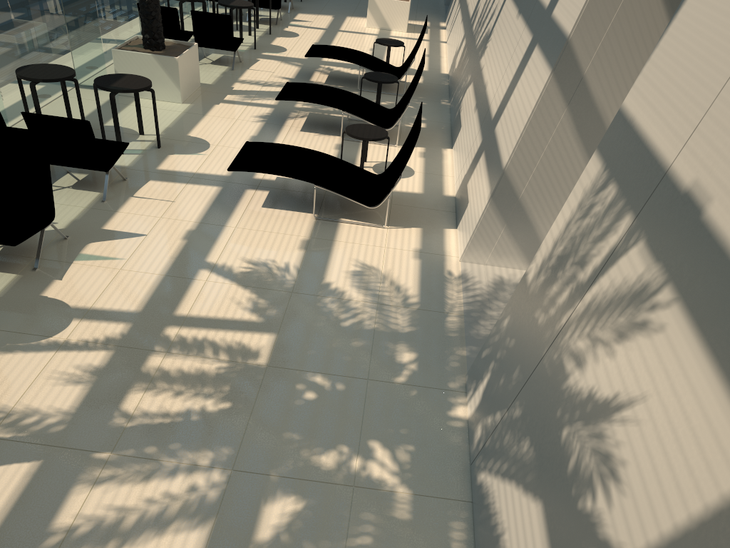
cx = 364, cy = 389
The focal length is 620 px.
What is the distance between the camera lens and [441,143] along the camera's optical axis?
371 inches

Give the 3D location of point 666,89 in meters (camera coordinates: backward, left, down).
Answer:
(-3.24, -1.57, -1.57)

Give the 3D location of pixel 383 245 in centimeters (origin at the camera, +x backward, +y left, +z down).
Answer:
(-678, -21, -158)

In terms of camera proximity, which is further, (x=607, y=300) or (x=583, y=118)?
(x=583, y=118)

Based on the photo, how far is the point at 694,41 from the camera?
3.10 m

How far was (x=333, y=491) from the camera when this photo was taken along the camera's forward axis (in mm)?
4108

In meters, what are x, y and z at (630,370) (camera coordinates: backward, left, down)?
(-2.77, -1.18, -0.08)

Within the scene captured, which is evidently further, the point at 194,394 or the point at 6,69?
the point at 6,69

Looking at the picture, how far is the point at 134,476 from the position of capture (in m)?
4.04

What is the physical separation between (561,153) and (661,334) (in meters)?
3.84

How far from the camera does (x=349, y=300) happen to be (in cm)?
589

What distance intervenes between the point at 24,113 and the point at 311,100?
3.94m

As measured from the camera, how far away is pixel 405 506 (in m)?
4.08

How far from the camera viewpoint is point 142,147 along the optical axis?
26.8ft

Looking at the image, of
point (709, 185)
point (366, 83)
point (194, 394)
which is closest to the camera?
point (709, 185)

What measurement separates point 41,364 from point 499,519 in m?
3.59

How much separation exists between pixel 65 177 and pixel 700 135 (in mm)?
6847

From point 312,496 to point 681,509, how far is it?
2394 millimetres

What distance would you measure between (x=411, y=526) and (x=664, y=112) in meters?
2.72

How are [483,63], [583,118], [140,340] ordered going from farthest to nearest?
[483,63]
[583,118]
[140,340]

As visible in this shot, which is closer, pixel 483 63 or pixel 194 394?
pixel 194 394

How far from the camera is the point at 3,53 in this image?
25.9 ft

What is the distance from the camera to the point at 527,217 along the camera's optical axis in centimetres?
629
